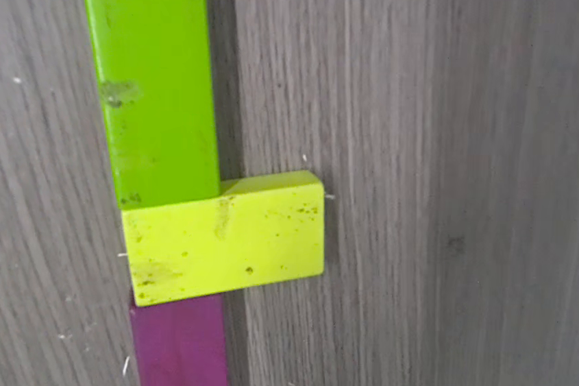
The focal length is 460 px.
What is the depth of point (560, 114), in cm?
15.9
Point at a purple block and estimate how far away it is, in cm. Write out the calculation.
Position in the image: (181, 377)
Opposite edges: (140, 384), (228, 373)
Size in pixels = sqrt((228 - 140)^2 + (384 - 373)^2) = 89 px
Actual size: about 2.9 cm
Depth = focal length * actual size / size in pixels = 460 * 2.9 / 89 = 15.0 cm
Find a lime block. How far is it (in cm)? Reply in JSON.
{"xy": [224, 238], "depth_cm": 13.6}
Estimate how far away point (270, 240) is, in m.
0.140
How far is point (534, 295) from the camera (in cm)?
18.7
